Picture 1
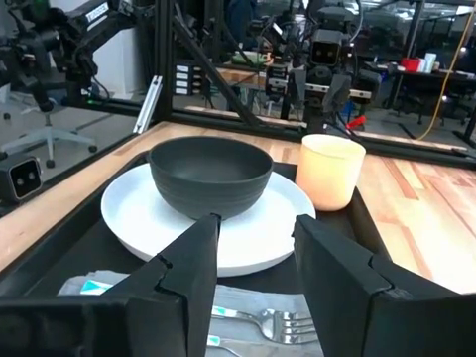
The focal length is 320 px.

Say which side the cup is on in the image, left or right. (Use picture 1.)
right
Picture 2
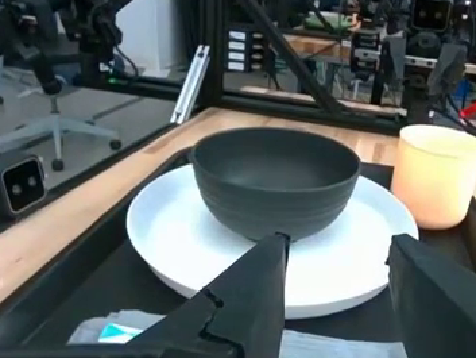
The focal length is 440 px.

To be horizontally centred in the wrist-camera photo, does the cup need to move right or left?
left
